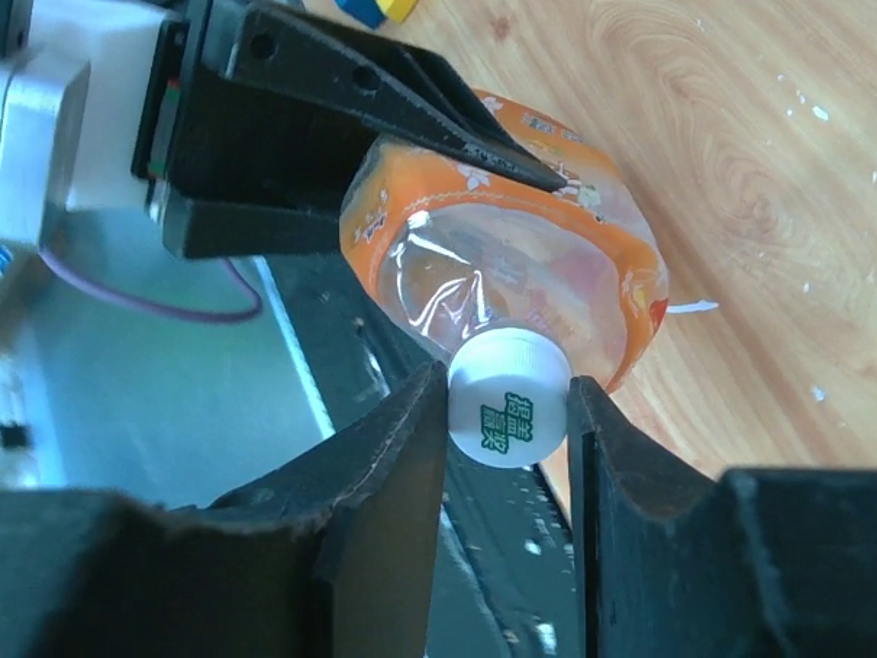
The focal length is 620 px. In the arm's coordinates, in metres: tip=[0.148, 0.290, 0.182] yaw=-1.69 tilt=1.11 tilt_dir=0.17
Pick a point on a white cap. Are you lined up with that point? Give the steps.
White cap: pixel (510, 374)
Where the gripper would land, going straight down: (508, 381)
Error right in the picture ≈ 0.007 m
Error up in the picture ≈ 0.002 m
Picture right, in the arm's axes = (cos(yaw), sin(yaw)) = (cos(-1.69), sin(-1.69)) = (-0.119, -0.993)
Picture up, in the arm's axes = (-sin(yaw), cos(yaw)) = (0.993, -0.119)
Move = error right × picture right + error up × picture up = 0.007 × (-0.119, -0.993) + 0.002 × (0.993, -0.119) = (0.001, -0.007) m
Target = tip + move = (0.148, 0.290) + (0.001, -0.007) = (0.149, 0.283) m
Length of the move = √(0.001² + (-0.007)²) = 0.007 m
Lined up (within 0.02 m)? 0.007 < 0.02, so yes
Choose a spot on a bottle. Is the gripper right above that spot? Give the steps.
Bottle: pixel (515, 273)
Where the gripper would land, going straight down: (508, 381)
Error right in the picture ≈ -0.007 m
Error up in the picture ≈ 0.030 m
Picture right, in the arm's axes = (cos(yaw), sin(yaw)) = (cos(-1.69), sin(-1.69)) = (-0.119, -0.993)
Picture up, in the arm's axes = (-sin(yaw), cos(yaw)) = (0.993, -0.119)
Move = error right × picture right + error up × picture up = -0.007 × (-0.119, -0.993) + 0.030 × (0.993, -0.119) = (0.031, 0.003) m
Target = tip + move = (0.148, 0.290) + (0.031, 0.003) = (0.179, 0.293) m
Length of the move = √(0.031² + 0.003²) = 0.031 m
Lined up (within 0.02 m)? 0.031 ≥ 0.02, so no
